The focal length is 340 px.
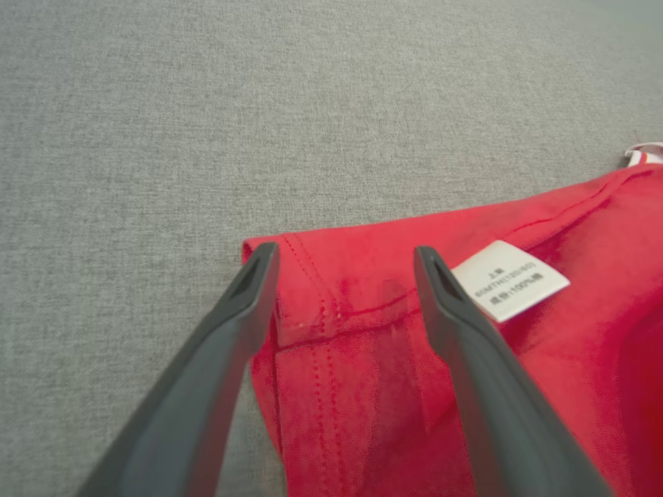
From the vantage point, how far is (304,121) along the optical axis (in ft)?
0.530

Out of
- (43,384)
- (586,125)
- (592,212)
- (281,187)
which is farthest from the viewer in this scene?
(586,125)

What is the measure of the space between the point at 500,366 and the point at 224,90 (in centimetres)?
15.9

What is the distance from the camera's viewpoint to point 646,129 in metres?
0.226

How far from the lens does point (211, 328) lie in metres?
0.076

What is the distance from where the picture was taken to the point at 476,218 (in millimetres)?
157

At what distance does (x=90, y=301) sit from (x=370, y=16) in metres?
0.218

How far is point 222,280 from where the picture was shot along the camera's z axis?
0.412 feet

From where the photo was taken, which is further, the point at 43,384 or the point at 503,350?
the point at 43,384

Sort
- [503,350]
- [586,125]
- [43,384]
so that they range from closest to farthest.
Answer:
[503,350]
[43,384]
[586,125]

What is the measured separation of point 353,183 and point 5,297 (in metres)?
0.134

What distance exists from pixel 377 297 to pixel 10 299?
0.411ft

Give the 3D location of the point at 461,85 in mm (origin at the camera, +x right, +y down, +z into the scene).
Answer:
(78, -98, 198)

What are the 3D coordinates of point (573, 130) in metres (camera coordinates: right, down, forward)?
(0.151, -0.074, 0.204)

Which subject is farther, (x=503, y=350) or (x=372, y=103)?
(x=372, y=103)

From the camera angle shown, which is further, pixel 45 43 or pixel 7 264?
pixel 45 43

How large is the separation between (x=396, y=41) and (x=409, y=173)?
0.100 m

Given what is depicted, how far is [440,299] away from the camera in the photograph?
86 mm

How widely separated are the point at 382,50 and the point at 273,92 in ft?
0.258

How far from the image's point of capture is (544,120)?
201mm

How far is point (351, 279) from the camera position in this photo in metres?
0.130

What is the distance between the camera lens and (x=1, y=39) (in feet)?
0.478

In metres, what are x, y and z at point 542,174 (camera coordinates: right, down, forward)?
(0.116, -0.041, 0.182)
